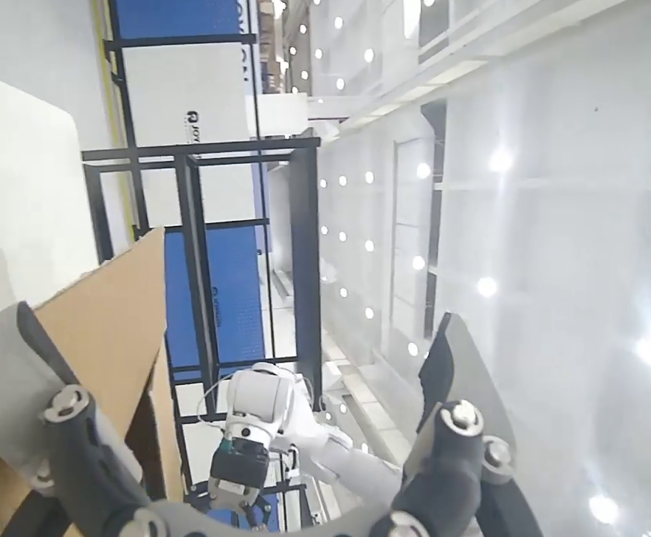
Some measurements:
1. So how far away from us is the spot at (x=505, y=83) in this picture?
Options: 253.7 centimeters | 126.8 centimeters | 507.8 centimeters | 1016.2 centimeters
507.8 centimeters
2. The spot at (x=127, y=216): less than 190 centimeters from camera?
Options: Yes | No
No
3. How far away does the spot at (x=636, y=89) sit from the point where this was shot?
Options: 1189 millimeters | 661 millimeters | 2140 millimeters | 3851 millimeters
3851 millimeters
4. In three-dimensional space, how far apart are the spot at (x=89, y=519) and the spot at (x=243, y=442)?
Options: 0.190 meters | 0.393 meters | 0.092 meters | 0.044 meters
0.393 meters
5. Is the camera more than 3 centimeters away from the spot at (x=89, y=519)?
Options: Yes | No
Yes
